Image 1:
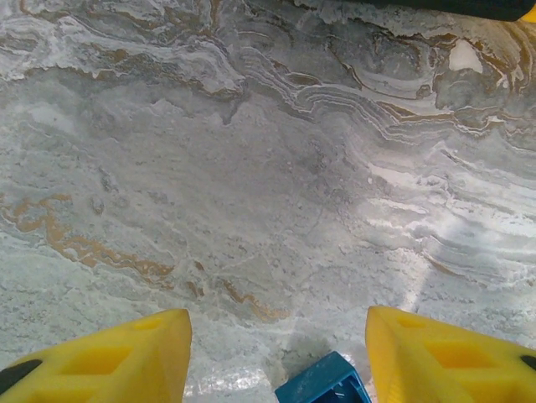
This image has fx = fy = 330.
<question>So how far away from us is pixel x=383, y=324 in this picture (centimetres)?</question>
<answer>7.8</answer>
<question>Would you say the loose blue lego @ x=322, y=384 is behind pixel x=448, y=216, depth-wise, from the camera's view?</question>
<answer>No.</answer>
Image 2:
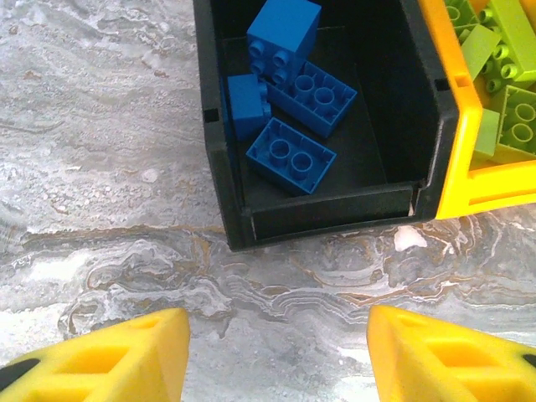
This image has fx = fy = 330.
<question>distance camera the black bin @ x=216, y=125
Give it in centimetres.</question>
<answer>15.1</answer>
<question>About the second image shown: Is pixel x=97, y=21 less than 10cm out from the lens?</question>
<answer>No.</answer>
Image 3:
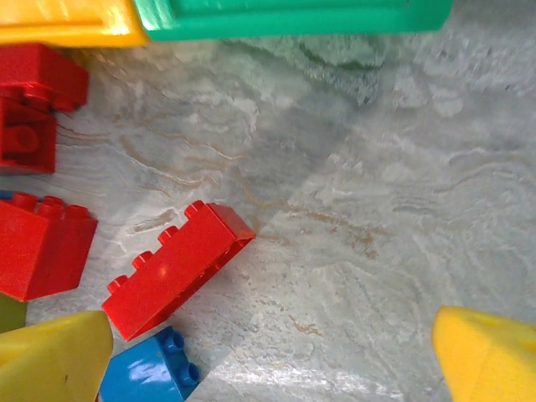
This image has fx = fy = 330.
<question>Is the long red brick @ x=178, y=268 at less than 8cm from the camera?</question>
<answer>No.</answer>
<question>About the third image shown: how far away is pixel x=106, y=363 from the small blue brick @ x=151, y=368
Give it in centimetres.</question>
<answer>6.0</answer>
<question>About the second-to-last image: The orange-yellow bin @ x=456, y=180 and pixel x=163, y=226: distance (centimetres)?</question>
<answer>17.8</answer>
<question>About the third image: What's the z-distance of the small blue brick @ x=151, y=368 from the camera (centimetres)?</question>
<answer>14.5</answer>
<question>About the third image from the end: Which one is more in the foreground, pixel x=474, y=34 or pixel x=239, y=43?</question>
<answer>pixel x=239, y=43</answer>
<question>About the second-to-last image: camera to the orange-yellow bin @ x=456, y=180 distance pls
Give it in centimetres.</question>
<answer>17.4</answer>
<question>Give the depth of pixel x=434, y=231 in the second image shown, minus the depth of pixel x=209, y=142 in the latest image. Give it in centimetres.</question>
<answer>5.5</answer>
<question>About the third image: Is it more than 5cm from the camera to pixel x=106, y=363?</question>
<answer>Yes.</answer>
